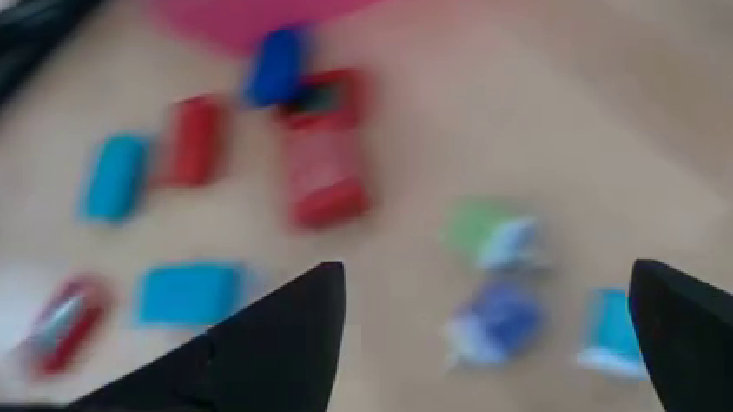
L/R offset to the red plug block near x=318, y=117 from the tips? 8.7 centimeters left.
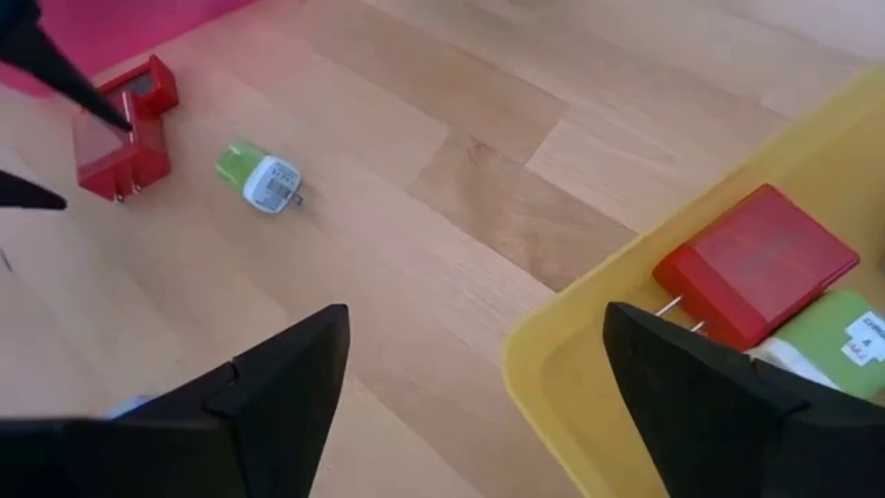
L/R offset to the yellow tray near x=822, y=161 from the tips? 17.0 centimeters right.
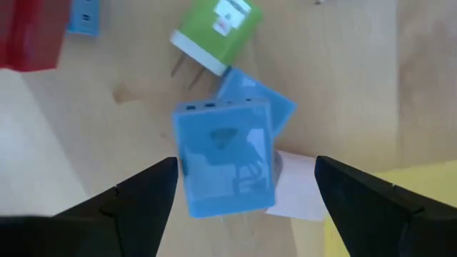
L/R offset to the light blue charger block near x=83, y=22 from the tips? 8.6 centimeters left.
